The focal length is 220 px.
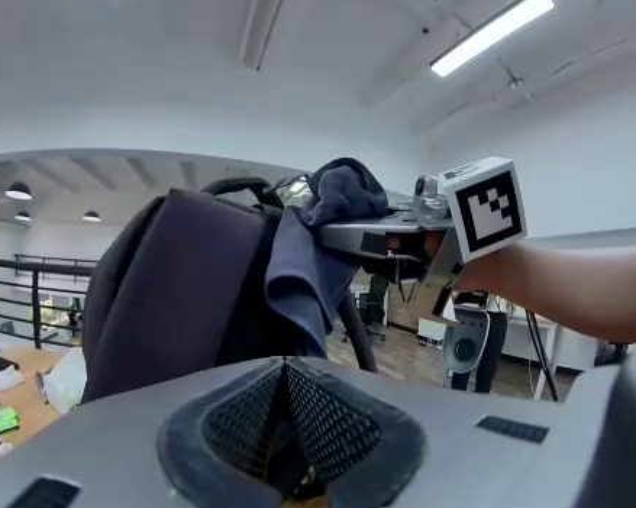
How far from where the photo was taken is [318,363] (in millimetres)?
101

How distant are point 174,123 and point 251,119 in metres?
0.818

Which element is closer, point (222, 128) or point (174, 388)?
point (174, 388)

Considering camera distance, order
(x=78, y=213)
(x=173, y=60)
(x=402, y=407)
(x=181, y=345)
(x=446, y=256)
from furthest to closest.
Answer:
(x=78, y=213) > (x=173, y=60) > (x=446, y=256) > (x=181, y=345) > (x=402, y=407)

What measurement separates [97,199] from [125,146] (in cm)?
501.0

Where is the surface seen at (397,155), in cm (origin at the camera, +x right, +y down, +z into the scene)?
(117.7, -140.6, 297.9)

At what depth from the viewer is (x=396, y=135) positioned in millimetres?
2986

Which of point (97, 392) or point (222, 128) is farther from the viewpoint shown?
point (222, 128)

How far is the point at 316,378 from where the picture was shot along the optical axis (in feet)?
0.283

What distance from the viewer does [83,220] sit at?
156.94 inches

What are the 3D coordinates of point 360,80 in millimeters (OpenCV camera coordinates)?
(615, -2237, 2409)

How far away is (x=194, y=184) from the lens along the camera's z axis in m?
5.035

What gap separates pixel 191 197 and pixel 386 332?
14.223ft

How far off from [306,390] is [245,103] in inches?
107.39

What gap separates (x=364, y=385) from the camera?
79 millimetres

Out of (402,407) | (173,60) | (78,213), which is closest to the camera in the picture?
(402,407)

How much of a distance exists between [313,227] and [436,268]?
0.122 m

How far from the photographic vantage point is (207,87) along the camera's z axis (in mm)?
1847

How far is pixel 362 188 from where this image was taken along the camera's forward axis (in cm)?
20.7

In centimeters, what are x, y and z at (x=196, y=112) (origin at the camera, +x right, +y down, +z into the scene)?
(-122.1, -150.0, 180.9)

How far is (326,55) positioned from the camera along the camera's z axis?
203.1cm

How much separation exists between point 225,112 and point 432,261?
255.5cm

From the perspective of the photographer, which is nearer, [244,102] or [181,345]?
[181,345]
